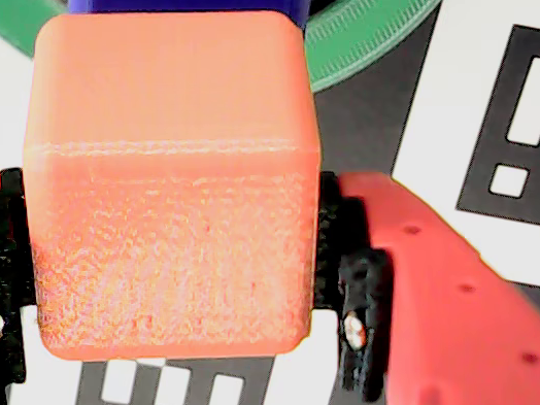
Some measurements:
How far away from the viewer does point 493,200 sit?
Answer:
4.6 inches
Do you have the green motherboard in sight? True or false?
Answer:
false
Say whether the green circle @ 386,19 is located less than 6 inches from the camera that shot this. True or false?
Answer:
true
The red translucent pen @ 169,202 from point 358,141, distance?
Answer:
not in frame
